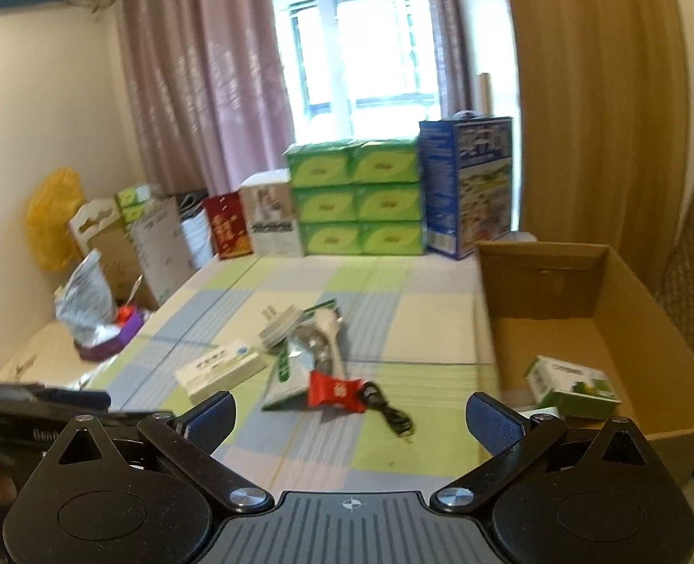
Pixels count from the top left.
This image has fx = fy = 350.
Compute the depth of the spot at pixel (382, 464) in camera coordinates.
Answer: That's 0.334 m.
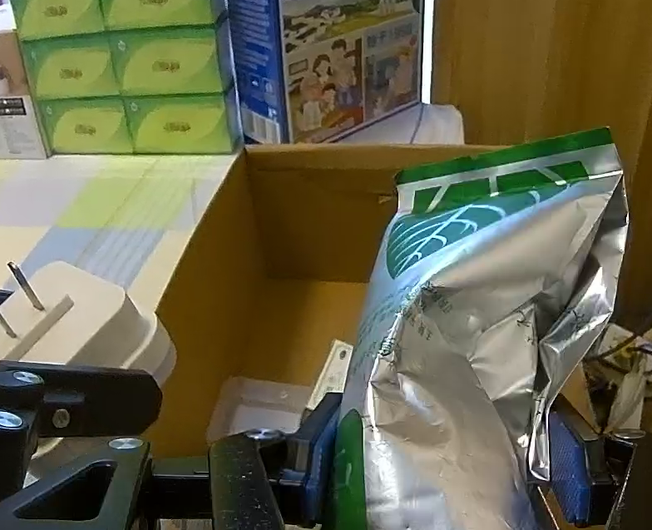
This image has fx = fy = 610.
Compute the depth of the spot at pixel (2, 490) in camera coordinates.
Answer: That's 0.108 m.
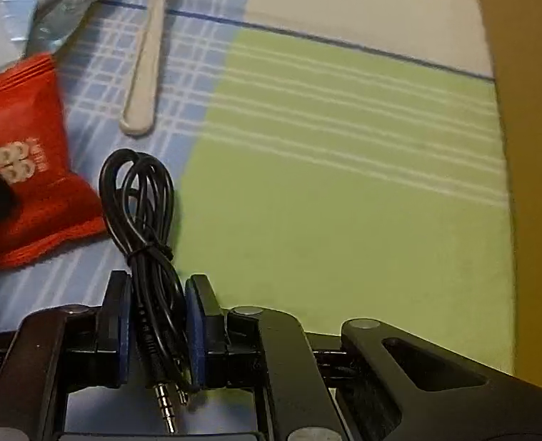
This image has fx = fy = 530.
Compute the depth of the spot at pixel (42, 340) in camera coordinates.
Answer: That's 0.082 m.
